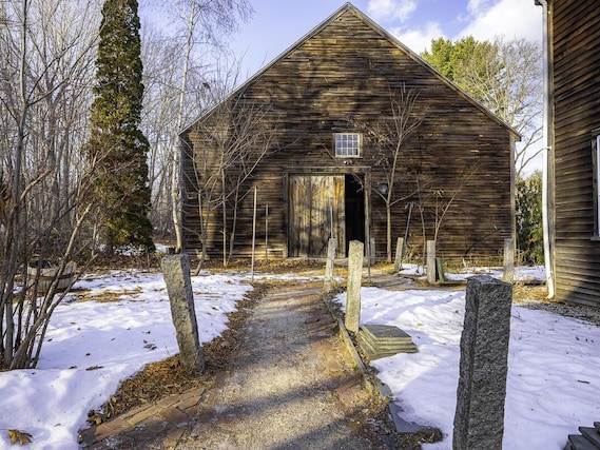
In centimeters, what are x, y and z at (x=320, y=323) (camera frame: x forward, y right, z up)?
(640, 34, -167)

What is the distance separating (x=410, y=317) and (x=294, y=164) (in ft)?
28.4

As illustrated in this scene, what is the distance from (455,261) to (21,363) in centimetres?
1330

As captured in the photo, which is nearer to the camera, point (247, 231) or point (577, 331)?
point (577, 331)

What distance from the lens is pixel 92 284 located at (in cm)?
929

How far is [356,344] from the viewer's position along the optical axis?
5192 mm

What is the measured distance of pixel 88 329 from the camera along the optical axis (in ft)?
17.1

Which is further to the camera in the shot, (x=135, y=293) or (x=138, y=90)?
(x=138, y=90)

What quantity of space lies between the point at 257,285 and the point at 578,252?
7.30m

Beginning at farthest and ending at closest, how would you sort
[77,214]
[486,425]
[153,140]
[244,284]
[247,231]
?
[153,140] → [247,231] → [244,284] → [77,214] → [486,425]

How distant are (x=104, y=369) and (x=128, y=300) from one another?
3.49 m

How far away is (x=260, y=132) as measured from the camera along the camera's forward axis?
1328 cm

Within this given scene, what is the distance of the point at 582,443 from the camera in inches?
107

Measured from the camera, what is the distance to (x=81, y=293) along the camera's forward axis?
26.2 ft

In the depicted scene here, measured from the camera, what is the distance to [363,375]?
4.18 m

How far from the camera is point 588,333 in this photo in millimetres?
5788

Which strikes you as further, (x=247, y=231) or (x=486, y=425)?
(x=247, y=231)

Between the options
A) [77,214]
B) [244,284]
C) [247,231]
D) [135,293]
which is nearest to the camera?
[77,214]

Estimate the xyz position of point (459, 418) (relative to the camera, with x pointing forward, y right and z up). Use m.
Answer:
(2.51, 1.07, -1.30)

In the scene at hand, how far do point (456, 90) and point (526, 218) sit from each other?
243 inches

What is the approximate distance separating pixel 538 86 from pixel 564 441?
32.1 m

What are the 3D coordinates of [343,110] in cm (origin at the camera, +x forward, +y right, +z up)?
(1397, 161, 427)

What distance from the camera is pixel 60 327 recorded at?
5264mm
